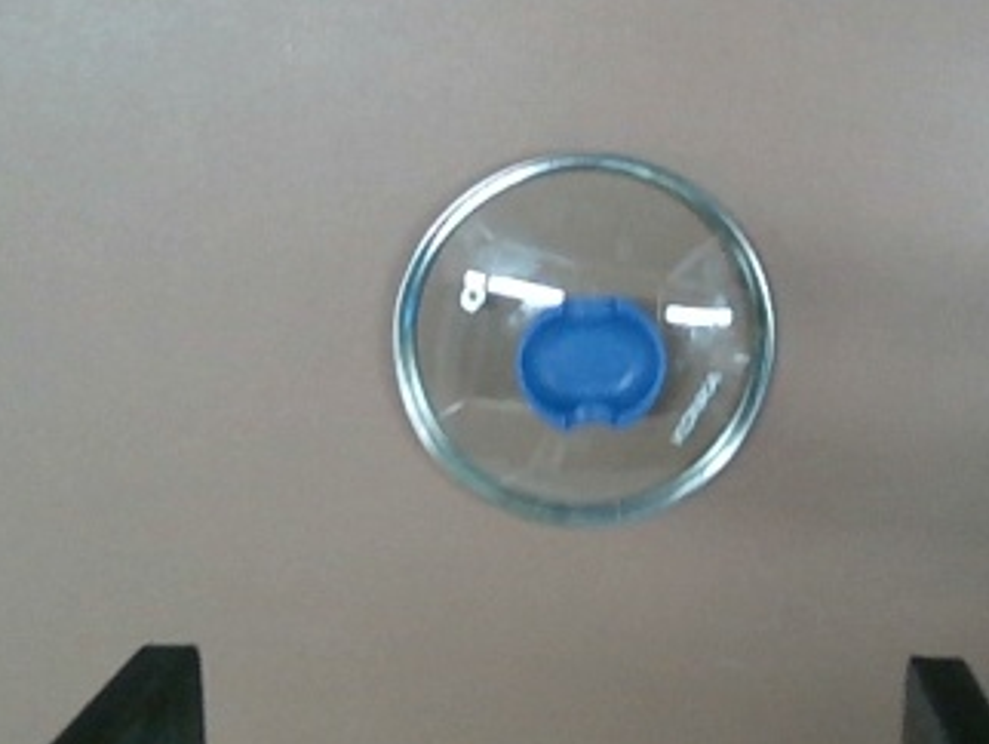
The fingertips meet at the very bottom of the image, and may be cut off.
gripper advance to level with the blue knob seen at (591, 355) (inches)	13.0
